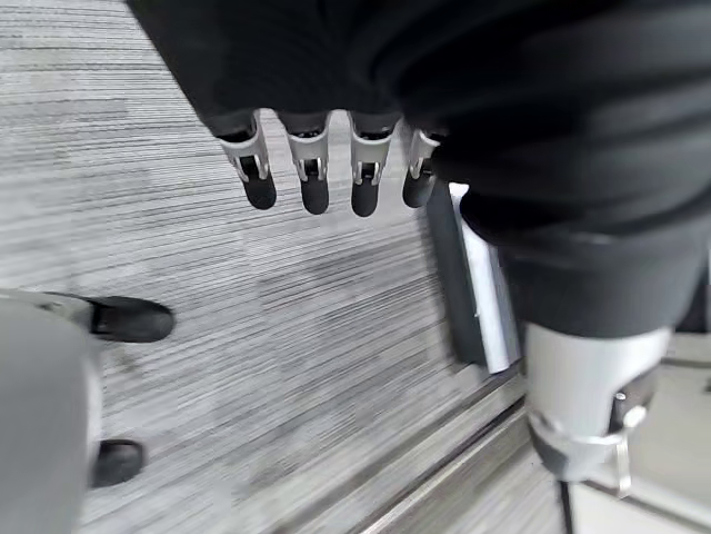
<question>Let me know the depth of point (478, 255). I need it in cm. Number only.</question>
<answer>74.7</answer>
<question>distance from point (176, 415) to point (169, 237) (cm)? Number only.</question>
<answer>29.2</answer>
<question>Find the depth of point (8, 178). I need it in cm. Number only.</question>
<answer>46.5</answer>
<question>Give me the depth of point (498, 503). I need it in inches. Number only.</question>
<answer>39.9</answer>
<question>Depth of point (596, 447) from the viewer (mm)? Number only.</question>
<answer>76</answer>
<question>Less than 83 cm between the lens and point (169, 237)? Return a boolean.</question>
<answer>true</answer>
